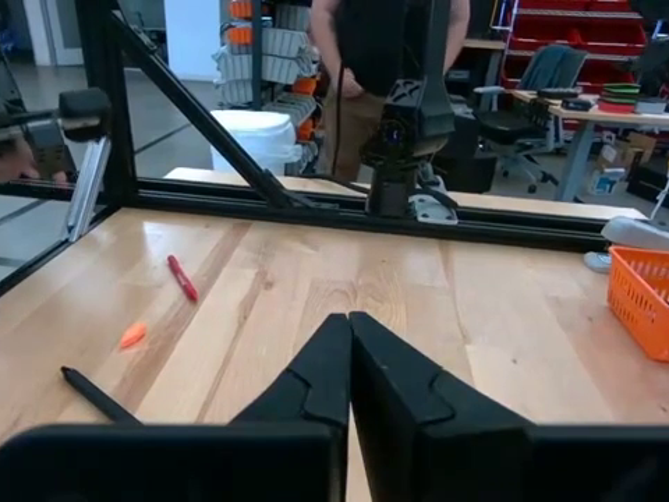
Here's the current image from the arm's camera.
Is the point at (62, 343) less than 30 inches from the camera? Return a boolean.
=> true
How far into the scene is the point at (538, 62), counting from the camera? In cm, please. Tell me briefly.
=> The point at (538, 62) appears at a camera distance of 329.5 centimetres.
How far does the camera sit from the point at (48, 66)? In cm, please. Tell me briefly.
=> The distance from the camera to the point at (48, 66) is 463.0 centimetres.
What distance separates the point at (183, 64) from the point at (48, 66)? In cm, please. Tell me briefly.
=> Measured in 3D, the distance from the point at (183, 64) to the point at (48, 66) is 146.7 centimetres.
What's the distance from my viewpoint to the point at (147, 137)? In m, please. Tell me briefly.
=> In this image, the depth of the point at (147, 137) is roughly 3.665 metres.
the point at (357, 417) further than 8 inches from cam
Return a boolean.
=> false
